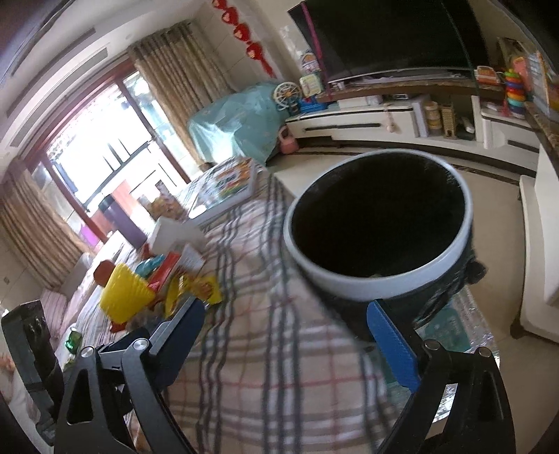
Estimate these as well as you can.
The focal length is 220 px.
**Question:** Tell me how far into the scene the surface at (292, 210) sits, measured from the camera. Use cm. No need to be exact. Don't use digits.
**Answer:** Twenty-five centimetres

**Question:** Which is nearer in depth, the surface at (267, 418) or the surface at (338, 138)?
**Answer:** The surface at (267, 418)

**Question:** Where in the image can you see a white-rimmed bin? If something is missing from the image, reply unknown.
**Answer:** (377, 223)

